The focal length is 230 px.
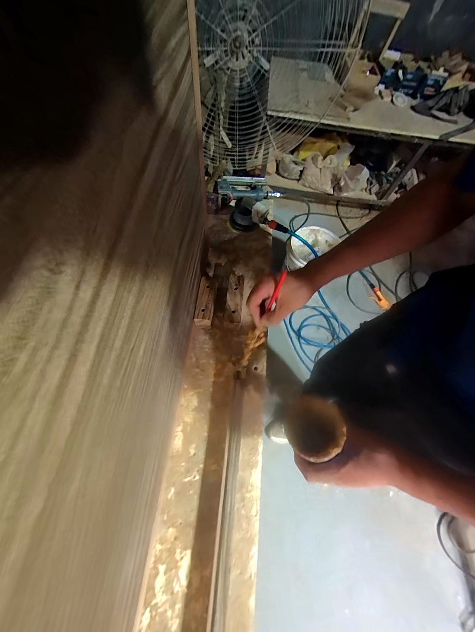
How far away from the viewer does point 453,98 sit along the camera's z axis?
4.520ft

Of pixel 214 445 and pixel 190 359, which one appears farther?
pixel 190 359

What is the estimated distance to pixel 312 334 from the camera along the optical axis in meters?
1.447

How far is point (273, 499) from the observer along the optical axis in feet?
3.734

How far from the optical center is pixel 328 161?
64.34 inches

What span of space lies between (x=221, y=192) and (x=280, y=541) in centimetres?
148.2

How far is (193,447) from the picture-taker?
1.604 feet

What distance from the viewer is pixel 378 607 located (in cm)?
95.7

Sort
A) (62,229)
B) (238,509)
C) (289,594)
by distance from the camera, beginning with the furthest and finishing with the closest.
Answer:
(289,594)
(238,509)
(62,229)

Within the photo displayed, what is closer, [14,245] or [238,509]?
[14,245]

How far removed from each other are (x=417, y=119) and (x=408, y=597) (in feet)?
8.204

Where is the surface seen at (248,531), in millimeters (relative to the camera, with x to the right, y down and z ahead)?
(21, 412, 429)

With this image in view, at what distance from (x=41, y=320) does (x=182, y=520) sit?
19.99 inches

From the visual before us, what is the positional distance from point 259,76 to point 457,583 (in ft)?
7.156

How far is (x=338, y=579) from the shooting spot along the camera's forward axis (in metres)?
0.972

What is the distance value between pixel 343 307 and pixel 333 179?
96.5 centimetres

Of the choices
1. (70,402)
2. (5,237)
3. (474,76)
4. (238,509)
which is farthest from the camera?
(474,76)

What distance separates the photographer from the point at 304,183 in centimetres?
169.7

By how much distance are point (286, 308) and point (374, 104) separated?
1.843 meters

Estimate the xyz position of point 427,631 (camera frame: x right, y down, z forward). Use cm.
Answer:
(78.5, 130.4, 93.0)

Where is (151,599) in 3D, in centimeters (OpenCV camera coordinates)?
(-14.8, 49.0, 38.9)

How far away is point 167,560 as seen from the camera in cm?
41.0
